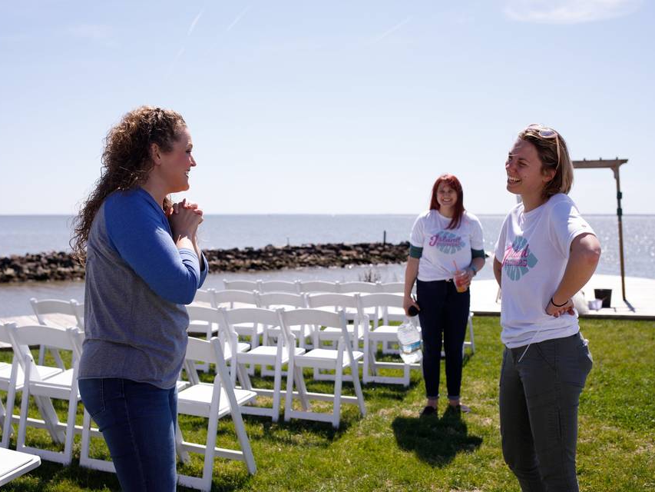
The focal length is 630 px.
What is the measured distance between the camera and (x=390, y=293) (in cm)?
675

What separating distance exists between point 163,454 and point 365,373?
175 inches

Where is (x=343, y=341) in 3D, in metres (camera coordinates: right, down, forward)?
(0.13, 0.76, 5.01)

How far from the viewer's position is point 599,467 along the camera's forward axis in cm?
405

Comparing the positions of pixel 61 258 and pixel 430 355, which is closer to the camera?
pixel 430 355

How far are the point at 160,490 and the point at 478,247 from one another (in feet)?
12.0

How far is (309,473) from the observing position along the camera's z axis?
4.02 meters

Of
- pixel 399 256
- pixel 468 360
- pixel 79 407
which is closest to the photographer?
pixel 79 407

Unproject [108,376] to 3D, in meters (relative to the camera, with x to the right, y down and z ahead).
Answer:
(-0.69, 0.41, 1.99)

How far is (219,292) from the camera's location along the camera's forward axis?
21.9 feet

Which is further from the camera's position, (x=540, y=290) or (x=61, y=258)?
(x=61, y=258)

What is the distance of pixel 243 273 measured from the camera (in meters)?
29.6

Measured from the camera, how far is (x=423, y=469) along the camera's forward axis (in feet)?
13.4

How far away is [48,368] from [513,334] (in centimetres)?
369

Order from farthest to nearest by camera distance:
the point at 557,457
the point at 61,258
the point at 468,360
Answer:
the point at 61,258
the point at 468,360
the point at 557,457

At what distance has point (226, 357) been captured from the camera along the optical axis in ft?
18.2

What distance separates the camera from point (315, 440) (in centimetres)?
470

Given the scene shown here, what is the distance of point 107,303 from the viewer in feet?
6.62

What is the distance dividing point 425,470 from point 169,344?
256cm

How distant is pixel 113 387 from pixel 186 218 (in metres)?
0.61

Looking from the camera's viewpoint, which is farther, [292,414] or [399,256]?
[399,256]

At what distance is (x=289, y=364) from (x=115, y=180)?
10.6ft

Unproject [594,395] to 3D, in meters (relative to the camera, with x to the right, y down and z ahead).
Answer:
(2.41, 1.35, 5.64)
